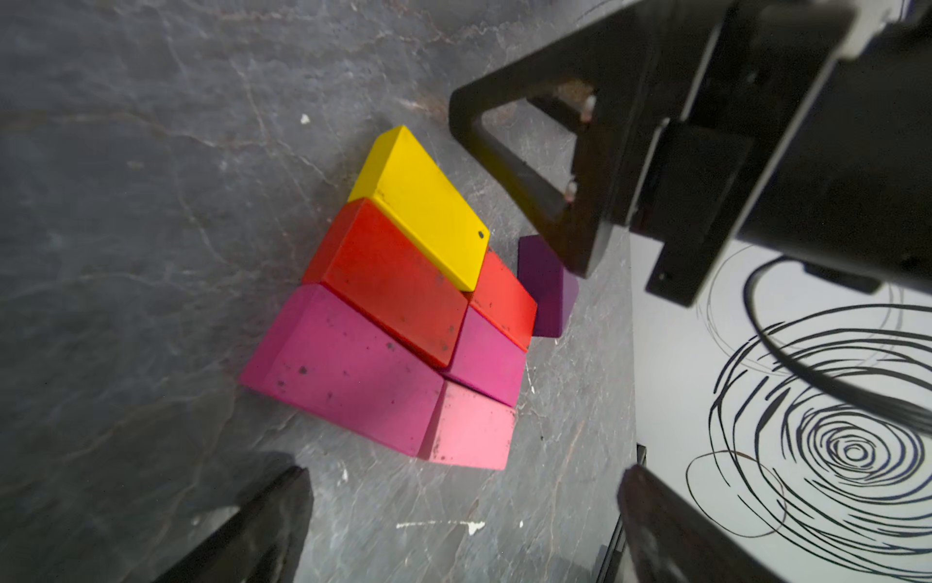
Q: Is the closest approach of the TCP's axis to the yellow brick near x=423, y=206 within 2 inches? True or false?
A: false
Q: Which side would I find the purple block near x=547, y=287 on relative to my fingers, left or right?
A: My answer: right.
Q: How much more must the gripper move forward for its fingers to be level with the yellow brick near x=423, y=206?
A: That'd be 57 millimetres.
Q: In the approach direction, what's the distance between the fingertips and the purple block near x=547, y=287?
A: Roughly 108 millimetres ahead of the tips.
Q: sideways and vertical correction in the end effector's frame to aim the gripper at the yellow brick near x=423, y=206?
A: Move 14 millimetres to the left and 61 millimetres up.
